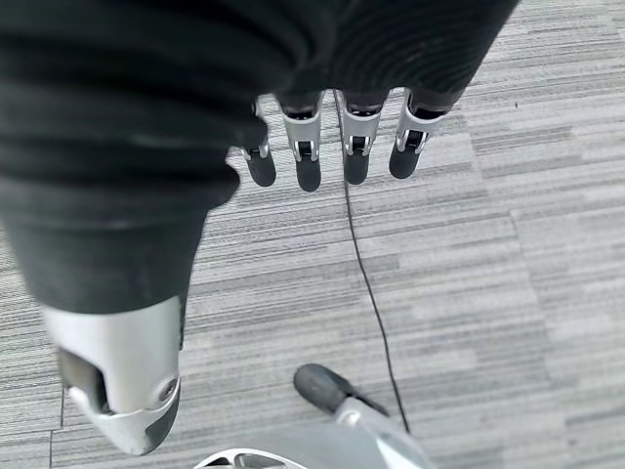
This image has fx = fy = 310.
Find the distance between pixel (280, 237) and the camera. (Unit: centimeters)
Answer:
64.1 cm
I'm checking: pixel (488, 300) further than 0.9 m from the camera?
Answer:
no
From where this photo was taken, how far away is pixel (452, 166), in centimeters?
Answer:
64.7 cm
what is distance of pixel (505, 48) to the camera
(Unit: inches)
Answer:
28.4 in
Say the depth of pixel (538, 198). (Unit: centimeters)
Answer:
61.0 cm
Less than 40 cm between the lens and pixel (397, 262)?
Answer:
no
